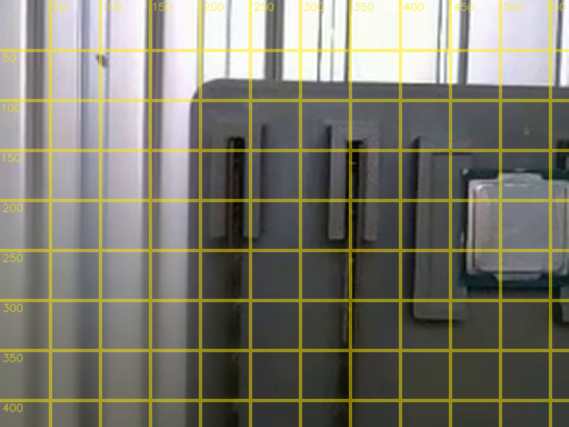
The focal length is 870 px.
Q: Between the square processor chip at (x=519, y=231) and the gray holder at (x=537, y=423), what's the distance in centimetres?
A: About 7 centimeters, straight-line.
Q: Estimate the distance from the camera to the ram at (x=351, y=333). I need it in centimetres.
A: I'd estimate 28 centimeters.
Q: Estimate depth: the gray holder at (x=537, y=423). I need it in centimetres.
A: Looks like 28 centimeters.
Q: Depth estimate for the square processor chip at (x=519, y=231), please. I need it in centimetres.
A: I'd estimate 27 centimeters.
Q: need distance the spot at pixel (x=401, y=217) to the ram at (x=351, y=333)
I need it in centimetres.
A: About 4 centimeters, straight-line.
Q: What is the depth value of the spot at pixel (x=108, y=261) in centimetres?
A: Looks like 29 centimeters.
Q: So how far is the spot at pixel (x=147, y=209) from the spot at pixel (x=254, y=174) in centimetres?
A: Looks like 4 centimeters.
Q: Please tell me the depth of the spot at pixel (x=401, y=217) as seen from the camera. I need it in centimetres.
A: Estimated at 28 centimeters.
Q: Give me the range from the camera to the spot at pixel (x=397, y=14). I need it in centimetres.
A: 28 centimeters.
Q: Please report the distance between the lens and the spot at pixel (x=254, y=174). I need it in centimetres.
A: Depth: 27 centimeters.
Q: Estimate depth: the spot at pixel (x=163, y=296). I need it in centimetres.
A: I'd say 29 centimeters.
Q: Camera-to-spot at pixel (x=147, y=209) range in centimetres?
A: I'd say 29 centimeters.
